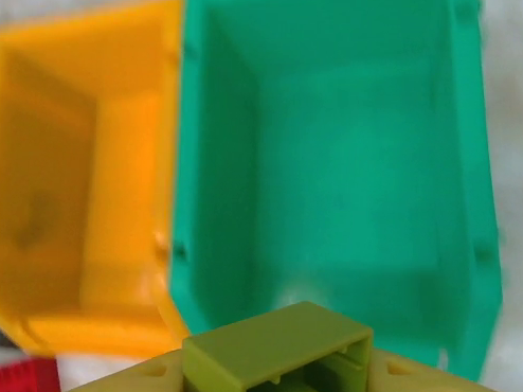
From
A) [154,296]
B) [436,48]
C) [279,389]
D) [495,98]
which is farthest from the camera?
[495,98]

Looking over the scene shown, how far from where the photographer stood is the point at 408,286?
8.32 inches

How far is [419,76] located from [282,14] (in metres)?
0.086

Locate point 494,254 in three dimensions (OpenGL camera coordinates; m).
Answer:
(0.077, -0.019, -0.135)

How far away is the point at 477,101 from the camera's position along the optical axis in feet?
0.481

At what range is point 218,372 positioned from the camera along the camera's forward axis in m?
0.071

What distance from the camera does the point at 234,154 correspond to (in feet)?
0.712

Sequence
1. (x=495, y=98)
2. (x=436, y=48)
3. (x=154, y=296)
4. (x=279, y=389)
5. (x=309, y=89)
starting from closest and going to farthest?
(x=279, y=389) → (x=154, y=296) → (x=436, y=48) → (x=495, y=98) → (x=309, y=89)

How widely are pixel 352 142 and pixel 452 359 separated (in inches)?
4.86

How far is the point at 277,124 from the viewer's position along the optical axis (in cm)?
25.1

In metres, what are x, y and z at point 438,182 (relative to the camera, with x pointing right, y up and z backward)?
(0.089, 0.007, -0.209)

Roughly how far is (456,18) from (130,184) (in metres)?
0.208

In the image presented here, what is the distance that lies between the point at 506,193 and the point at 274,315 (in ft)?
0.558

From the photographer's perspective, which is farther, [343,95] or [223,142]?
[343,95]

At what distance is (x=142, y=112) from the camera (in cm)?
28.4

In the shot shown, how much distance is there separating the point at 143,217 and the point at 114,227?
0.072ft

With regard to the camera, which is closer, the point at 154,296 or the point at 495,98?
the point at 154,296

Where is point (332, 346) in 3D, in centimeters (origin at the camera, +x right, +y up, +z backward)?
(1.4, -2.8, -7.7)

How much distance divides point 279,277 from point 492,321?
0.116 metres

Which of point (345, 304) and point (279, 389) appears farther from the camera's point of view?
point (345, 304)

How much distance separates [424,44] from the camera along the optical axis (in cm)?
21.3

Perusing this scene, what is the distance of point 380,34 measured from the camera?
0.208 metres

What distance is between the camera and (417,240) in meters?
0.215
